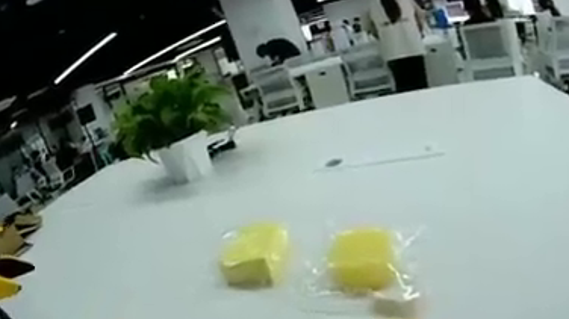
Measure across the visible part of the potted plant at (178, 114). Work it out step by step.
Actual span ≈ 27.2 cm
Edges: (155, 155), (201, 75)
Apparent span = √((201 - 155)² + (155 - 75)²) = 92 px
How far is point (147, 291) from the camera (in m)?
0.482
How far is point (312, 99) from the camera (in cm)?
326.6
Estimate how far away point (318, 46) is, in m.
5.480
